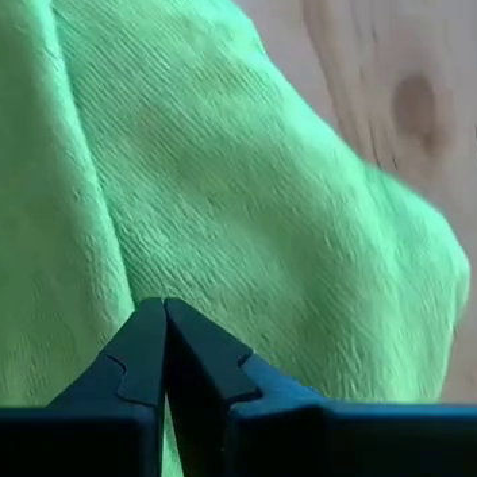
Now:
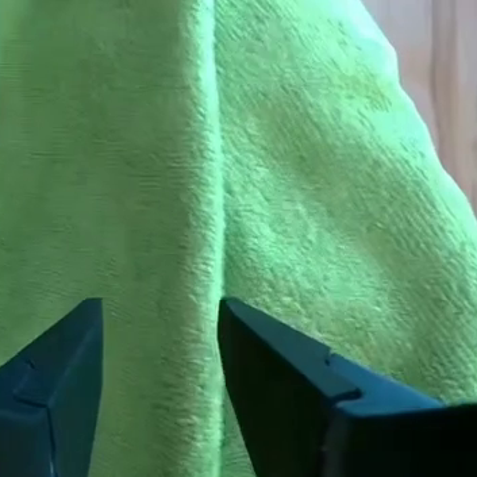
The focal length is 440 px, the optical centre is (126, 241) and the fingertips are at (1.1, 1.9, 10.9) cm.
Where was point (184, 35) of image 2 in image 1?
[38, 87]
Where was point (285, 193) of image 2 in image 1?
[168, 197]
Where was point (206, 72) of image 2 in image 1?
[67, 114]
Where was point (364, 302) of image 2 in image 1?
[256, 274]
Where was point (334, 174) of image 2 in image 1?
[207, 169]
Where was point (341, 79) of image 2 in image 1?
[193, 76]
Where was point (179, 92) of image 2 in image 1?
[49, 142]
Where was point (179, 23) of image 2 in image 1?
[31, 77]
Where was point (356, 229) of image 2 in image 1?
[236, 212]
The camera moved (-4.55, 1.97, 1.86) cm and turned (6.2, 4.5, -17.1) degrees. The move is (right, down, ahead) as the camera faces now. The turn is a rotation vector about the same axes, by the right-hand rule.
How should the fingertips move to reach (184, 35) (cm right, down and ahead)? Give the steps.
In image 1: (38, 87)
Lens distortion: small
With the camera's turn undone = (38, 87) rotated by (-6.2, -4.5, 17.1) degrees = (47, 113)
Parallax in x = 47 - 184 = -137 px
Pixels from centre = 47 - 126 = -79 px
Depth = (focal length * move right - pixels from centre * move ahead) / parallax = (440 * (-4.55) - (-79) * 1.86) / (-137) = (-2002 - (-146.94)) / (-137) = -1855.06 / (-137) = 13.5 cm
Right of the camera = (x - centre x) * depth / focal length = (184 - 126) * 13.5 / 440 = 1.8 cm
Down from the camera = (y - centre y) * depth / focal length = (35 - 241) * 13.5 / 440 = -6.3 cm
From the fingertips = (right, down, depth) - fingertips = (1.8, -6.3, 13.5) - (1.1, 1.9, 10.9) = (0.7, -8.2, 2.6) cm
Is that point where the fingertips would close? no
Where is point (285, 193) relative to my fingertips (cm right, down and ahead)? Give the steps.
In image 1: (168, 197)
Lens distortion: small
With the camera's turn undone = (168, 197) rotated by (-6.2, -4.5, 17.1) degrees = (138, 253)
Parallax in x = 138 - 285 = -147 px
Pixels from centre = 138 - 126 = 12 px
Depth = (focal length * move right - pixels from centre * move ahead) / parallax = (440 * (-4.55) - 12 * 1.86) / (-147) = (-2002 - 22.32) / (-147) = -2024.32 / (-147) = 13.8 cm
Right of the camera = (x - centre x) * depth / focal length = (285 - 126) * 13.8 / 440 = 5.0 cm
Down from the camera = (y - centre y) * depth / focal length = (193 - 241) * 13.8 / 440 = -1.5 cm
From the fingertips = (right, down, depth) - fingertips = (5.0, -1.5, 13.8) - (1.1, 1.9, 10.9) = (3.9, -3.4, 2.9) cm
Is that point where the fingertips would close? no
